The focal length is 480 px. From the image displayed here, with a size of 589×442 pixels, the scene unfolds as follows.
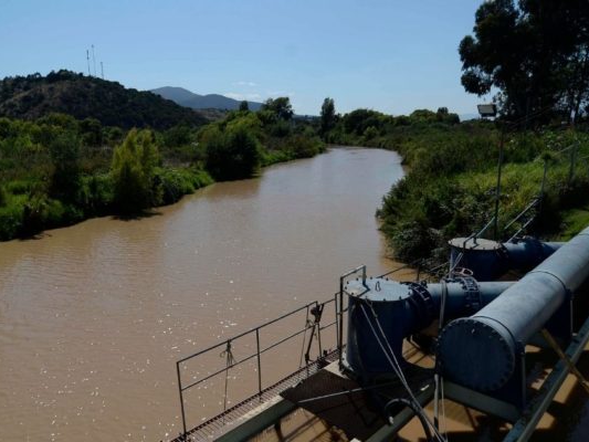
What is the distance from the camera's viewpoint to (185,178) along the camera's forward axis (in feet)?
103

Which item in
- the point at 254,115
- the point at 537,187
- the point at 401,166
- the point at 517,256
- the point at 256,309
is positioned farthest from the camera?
the point at 254,115

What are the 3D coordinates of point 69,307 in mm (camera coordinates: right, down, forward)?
(-5784, 2224, 12101)

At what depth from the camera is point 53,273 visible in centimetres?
1505

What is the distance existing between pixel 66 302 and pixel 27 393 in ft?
14.9

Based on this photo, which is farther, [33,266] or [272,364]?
[33,266]

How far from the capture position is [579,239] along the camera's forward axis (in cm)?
830

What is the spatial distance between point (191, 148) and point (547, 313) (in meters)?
36.8

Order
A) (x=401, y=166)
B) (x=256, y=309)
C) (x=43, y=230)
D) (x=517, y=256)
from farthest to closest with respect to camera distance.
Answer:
1. (x=401, y=166)
2. (x=43, y=230)
3. (x=256, y=309)
4. (x=517, y=256)

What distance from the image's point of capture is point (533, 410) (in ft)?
18.2

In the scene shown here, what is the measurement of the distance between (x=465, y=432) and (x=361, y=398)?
1.92m

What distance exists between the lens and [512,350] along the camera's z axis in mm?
5070

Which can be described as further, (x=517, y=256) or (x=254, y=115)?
(x=254, y=115)

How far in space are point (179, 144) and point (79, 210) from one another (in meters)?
28.1

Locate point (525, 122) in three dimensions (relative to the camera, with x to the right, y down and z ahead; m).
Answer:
(14.65, -6.30, 31.63)

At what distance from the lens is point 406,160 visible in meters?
49.1

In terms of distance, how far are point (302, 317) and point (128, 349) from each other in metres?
3.91

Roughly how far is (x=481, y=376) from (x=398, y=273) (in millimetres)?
9016

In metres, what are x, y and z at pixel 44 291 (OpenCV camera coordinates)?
(-7.11, 2.00, 13.40)

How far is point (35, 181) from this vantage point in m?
21.9

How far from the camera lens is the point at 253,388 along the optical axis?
8403mm

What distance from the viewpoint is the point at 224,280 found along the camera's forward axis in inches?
556

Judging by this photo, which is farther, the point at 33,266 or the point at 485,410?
the point at 33,266
